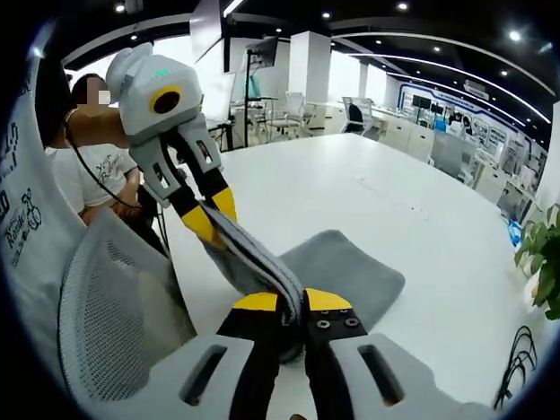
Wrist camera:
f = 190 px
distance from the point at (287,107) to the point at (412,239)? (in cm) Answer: Best guess: 351.6 centimeters.
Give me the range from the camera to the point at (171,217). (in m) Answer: I'd estimate 0.421 meters.
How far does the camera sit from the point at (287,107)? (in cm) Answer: It's about 323.1 centimeters away.
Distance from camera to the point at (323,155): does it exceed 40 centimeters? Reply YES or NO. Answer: YES
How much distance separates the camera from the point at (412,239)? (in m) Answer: I'd estimate 0.362 meters.
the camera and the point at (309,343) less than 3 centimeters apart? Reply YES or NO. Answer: NO
